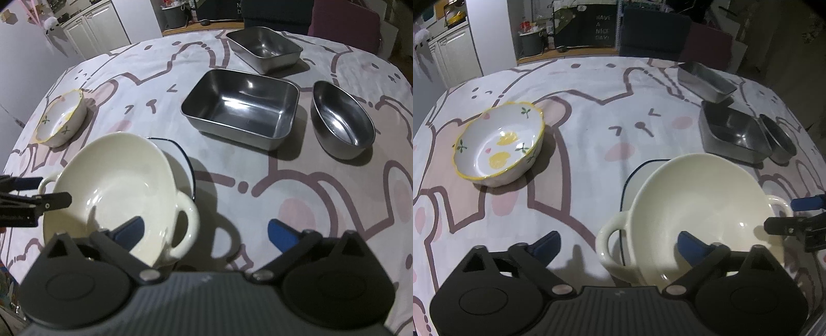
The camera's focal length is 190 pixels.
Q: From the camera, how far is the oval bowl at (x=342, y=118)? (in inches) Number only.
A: 9
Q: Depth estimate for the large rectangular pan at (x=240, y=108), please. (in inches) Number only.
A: 11
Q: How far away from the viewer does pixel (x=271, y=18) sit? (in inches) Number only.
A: 29
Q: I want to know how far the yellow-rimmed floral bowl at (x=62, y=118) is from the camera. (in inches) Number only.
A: 14
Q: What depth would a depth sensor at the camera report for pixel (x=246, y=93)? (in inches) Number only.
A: 10
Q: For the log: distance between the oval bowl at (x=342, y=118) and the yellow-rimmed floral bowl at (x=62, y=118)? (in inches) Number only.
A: 22
